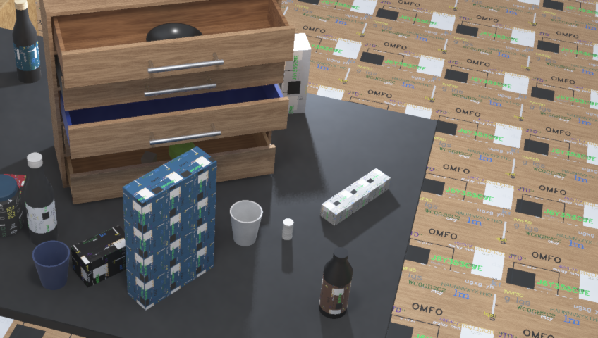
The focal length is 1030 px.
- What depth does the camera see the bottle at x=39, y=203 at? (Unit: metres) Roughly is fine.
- 2.2 meters
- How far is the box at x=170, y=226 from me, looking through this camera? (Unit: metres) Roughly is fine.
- 2.0 meters
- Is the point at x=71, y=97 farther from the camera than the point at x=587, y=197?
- no
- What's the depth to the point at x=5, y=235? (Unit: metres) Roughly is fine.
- 2.3 meters
